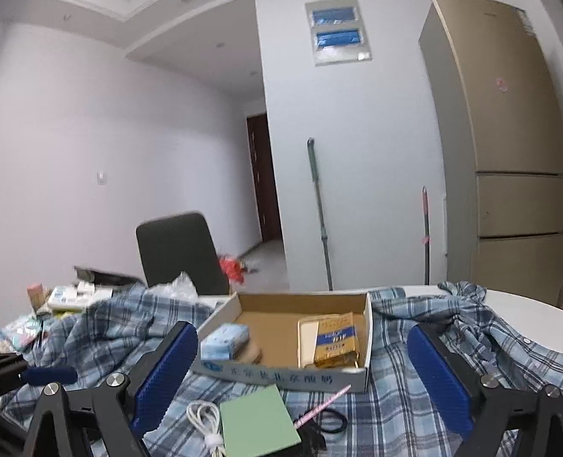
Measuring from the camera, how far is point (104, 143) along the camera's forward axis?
1631 mm

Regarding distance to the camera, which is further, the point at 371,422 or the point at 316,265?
the point at 316,265

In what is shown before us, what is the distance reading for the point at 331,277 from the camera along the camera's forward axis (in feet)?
4.971

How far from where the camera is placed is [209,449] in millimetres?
176

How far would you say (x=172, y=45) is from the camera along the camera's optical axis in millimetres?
1853

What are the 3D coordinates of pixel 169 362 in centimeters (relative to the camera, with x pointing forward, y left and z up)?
(8.3, 4.2, -4.8)

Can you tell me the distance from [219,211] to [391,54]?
267.6 centimetres

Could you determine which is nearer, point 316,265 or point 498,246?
point 498,246

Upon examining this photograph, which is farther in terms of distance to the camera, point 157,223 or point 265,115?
point 265,115

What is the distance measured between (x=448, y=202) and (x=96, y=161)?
230.7cm

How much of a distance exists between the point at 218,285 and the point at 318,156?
34.12 inches

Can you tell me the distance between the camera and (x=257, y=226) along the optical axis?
436.5 cm

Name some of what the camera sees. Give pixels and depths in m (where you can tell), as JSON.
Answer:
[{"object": "black chair", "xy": [181, 251], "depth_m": 1.148}, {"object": "white cable", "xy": [215, 448]}, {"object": "white table", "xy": [559, 319]}, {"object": "blue tissue pack", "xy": [224, 341], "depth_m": 0.300}, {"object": "black hair tie", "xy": [331, 420]}, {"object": "open cardboard box", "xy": [293, 375], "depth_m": 0.260}]

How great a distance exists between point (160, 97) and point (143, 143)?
1.912ft

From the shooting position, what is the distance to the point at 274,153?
1.488 metres

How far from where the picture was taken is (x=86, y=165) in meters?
1.482

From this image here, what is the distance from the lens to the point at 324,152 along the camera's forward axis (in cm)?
140.4

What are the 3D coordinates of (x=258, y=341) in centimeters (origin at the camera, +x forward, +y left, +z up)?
(38.1, 3.7, -17.3)
